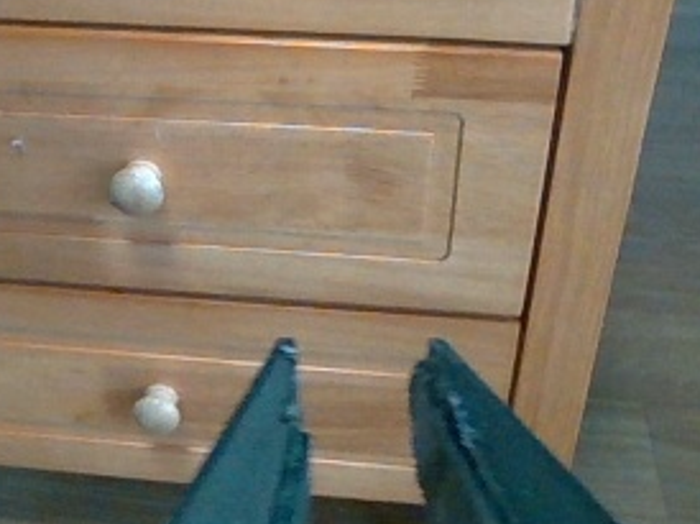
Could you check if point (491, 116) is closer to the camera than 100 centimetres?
Yes

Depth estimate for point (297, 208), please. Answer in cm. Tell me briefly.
Its depth is about 48.1 centimetres.

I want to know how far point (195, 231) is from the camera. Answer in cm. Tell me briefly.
Somewhere near 49.3 centimetres.

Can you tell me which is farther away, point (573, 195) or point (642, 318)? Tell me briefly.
Probably point (642, 318).

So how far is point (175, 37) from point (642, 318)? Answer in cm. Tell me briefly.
I get 59.0 centimetres.

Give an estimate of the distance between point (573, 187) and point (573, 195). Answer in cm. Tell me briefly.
Estimated: 0.4 centimetres.

